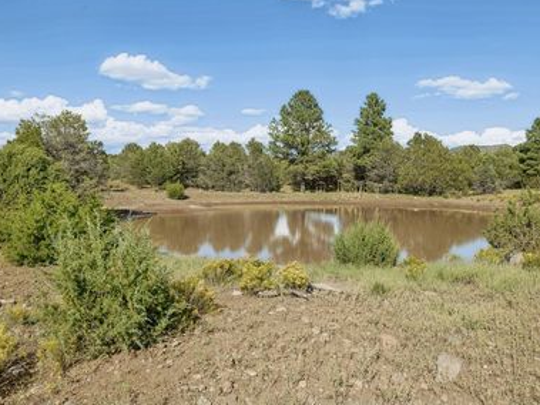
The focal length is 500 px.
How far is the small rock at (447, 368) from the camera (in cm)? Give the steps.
Endpoints: (445, 352), (445, 381)
True span ≈ 27.1 cm
Span in the image = 381 − 352 = 29 px
Depth = focal length × true span / span in the image = 500 × 27.1 / 29 = 467.2 cm
